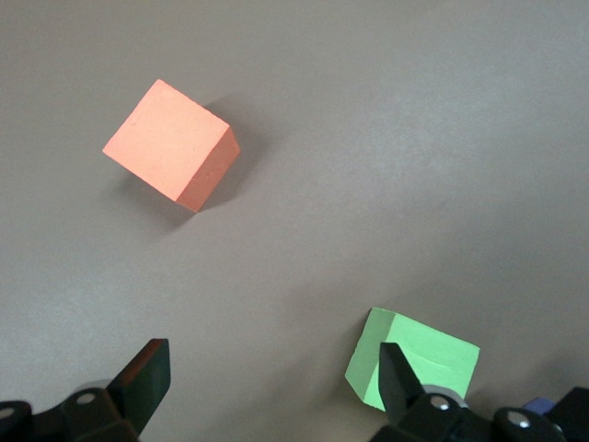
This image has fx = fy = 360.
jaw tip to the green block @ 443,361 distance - 12.3 cm
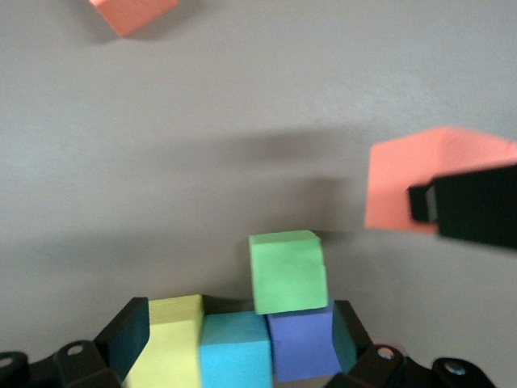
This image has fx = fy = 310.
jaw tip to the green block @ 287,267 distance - 10.2 cm
